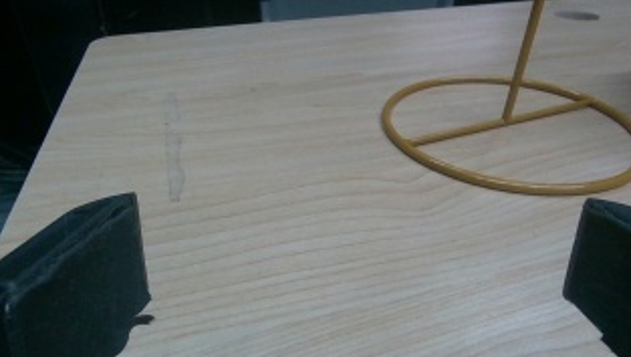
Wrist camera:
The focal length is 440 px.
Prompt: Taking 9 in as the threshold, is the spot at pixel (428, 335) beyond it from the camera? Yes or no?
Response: no

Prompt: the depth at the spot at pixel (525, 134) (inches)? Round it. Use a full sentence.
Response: Seen from the camera, the spot at pixel (525, 134) lies at a depth of 11 in.

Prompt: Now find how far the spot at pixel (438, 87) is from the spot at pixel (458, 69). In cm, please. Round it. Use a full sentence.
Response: The 3D distance between the spot at pixel (458, 69) and the spot at pixel (438, 87) comes to 5 cm.

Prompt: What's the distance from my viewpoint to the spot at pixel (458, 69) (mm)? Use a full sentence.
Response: The spot at pixel (458, 69) sits 379 mm from the camera.

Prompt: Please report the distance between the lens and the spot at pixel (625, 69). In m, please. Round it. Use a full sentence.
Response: The spot at pixel (625, 69) lies at roughly 0.37 m from the camera.

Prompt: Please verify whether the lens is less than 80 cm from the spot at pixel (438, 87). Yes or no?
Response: yes

